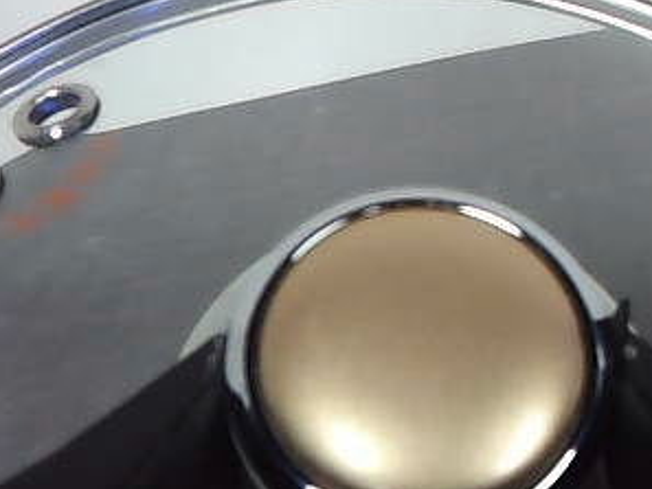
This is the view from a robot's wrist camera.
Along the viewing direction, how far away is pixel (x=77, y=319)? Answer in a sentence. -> Measured from the camera, pixel (x=77, y=319) is 28.0 in away.
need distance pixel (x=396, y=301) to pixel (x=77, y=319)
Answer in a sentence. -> The actual distance between pixel (x=396, y=301) and pixel (x=77, y=319) is close to 24.6 in.
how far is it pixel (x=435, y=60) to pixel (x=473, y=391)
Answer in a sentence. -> The real-world distance between pixel (x=435, y=60) and pixel (x=473, y=391) is approximately 24.1 in.
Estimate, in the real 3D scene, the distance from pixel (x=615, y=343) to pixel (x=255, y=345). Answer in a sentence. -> distance from pixel (x=615, y=343) to pixel (x=255, y=345) is roughly 1.7 in
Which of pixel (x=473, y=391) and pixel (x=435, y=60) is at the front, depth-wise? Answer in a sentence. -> In this photo, of pixel (x=473, y=391) and pixel (x=435, y=60), the one closer to the camera is pixel (x=473, y=391).
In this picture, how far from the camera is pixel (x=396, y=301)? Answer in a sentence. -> Pixel (x=396, y=301) sits 4.4 in from the camera.
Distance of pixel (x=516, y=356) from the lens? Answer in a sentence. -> The distance between the camera and pixel (x=516, y=356) comes out to 4.3 in.
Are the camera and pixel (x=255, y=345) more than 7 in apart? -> no
